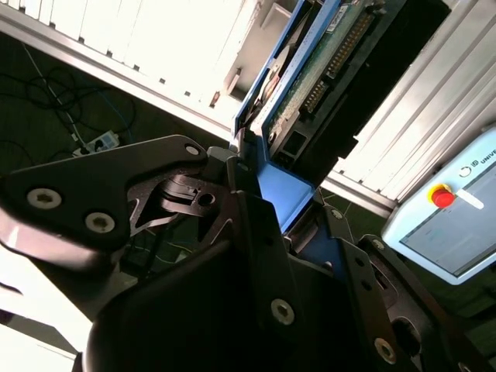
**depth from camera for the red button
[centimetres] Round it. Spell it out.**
forty-seven centimetres

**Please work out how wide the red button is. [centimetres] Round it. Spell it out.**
three centimetres

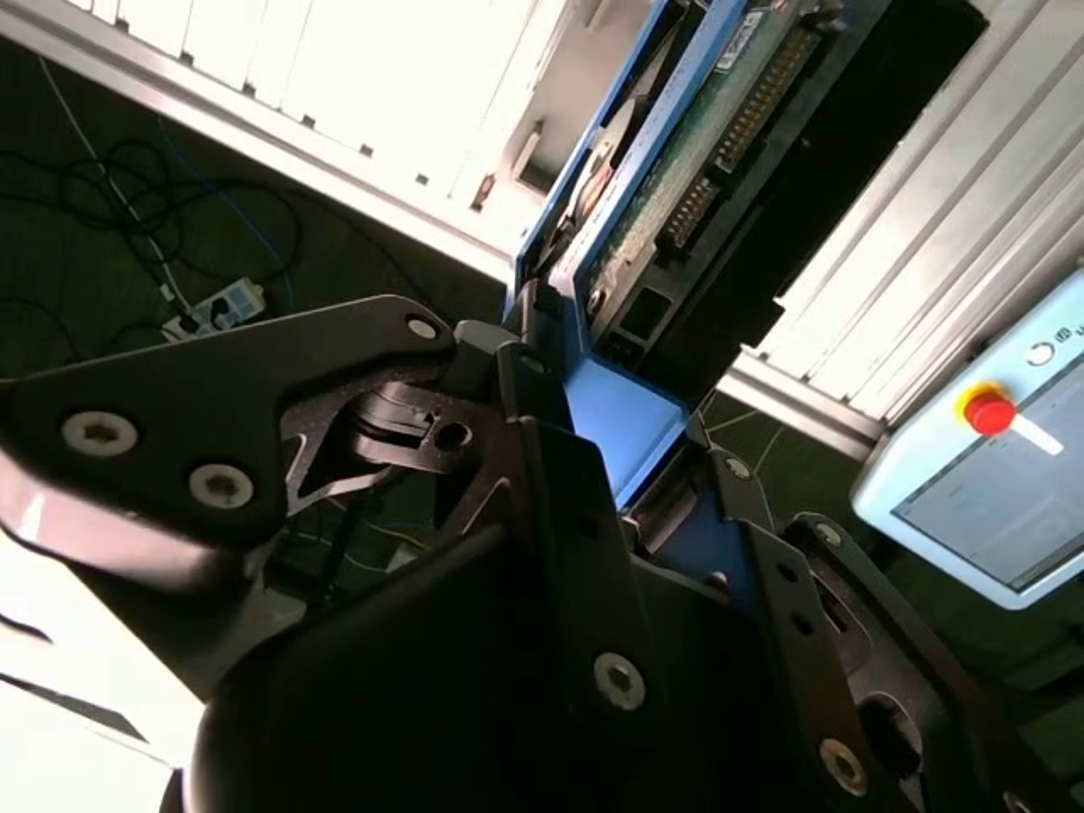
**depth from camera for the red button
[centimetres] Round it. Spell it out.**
forty-six centimetres

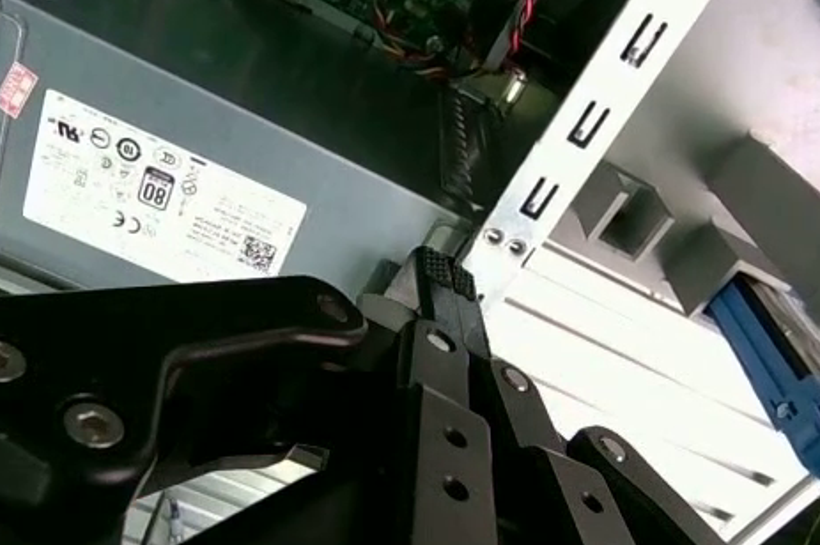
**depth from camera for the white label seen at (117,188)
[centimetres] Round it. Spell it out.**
twenty-one centimetres

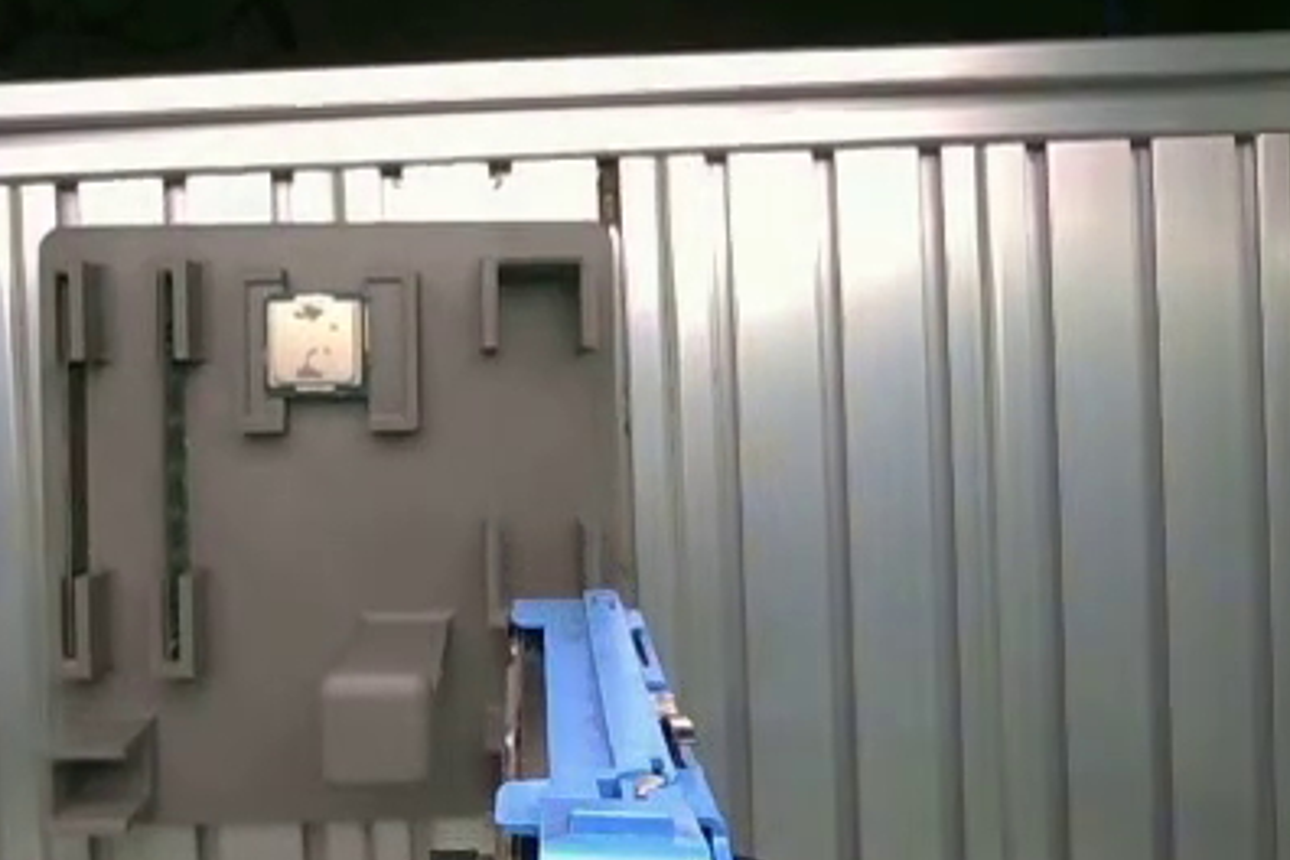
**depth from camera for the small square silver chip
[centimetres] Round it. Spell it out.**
forty-five centimetres

